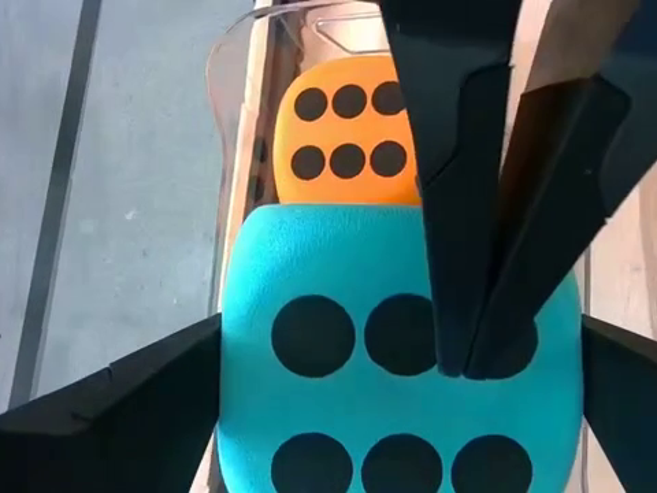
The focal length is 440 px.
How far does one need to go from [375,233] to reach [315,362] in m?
0.029

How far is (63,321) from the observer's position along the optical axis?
1.381 metres

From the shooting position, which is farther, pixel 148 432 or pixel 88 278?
pixel 88 278

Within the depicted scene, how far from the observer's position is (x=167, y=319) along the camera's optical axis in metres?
1.269

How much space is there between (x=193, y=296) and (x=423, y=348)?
1233 mm

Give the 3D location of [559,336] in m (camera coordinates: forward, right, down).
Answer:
(0.087, 0.047, 0.018)

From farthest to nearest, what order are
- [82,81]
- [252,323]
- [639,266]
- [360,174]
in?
[82,81] → [639,266] → [360,174] → [252,323]

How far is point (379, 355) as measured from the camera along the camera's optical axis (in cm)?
9.0

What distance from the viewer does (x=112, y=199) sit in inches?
54.74

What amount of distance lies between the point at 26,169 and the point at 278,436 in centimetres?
174.9

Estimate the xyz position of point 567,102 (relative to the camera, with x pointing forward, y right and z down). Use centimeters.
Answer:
(5.9, 3.3, -2.0)

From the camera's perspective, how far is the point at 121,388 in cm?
6.8

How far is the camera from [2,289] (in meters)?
1.473

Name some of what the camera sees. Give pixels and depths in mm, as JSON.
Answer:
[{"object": "teal die", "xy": [327, 397], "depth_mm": 91}]

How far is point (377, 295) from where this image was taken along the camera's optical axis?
9.0cm

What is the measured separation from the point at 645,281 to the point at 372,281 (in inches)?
8.74

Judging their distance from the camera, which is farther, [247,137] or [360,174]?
[247,137]

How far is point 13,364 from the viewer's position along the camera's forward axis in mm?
1417
